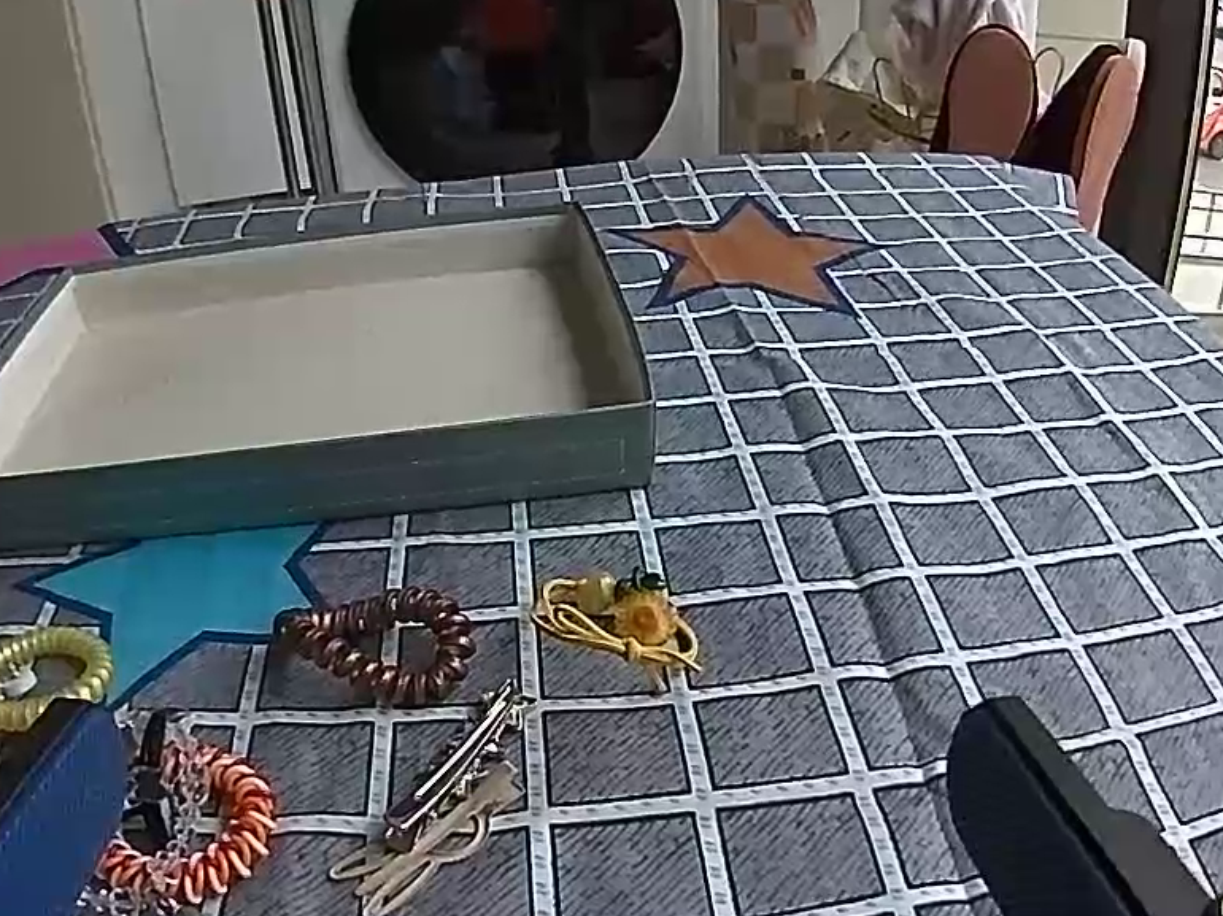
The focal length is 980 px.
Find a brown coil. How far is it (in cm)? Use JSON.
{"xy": [340, 638], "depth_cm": 27.8}
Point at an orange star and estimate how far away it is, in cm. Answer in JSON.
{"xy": [756, 253], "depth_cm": 53.7}
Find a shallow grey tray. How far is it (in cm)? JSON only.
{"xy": [439, 359], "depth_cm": 45.1}
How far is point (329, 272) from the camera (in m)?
0.521
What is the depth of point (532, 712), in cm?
27.6
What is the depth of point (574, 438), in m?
0.345
